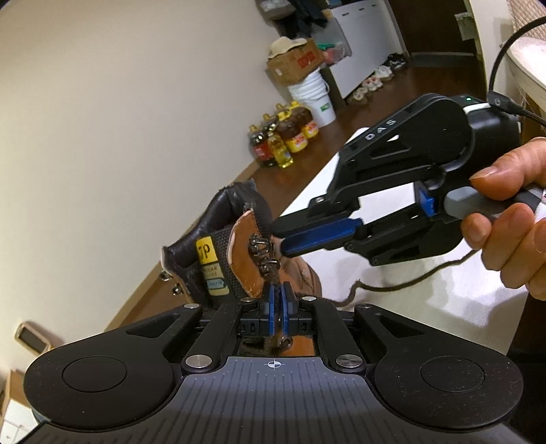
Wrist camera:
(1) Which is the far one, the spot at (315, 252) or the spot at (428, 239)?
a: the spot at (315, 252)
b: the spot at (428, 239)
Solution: a
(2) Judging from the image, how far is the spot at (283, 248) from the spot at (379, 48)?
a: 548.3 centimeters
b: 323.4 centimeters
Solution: b
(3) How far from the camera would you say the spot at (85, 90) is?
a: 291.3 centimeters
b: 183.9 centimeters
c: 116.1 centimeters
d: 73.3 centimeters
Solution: c
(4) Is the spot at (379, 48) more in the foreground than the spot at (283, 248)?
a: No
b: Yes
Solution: a
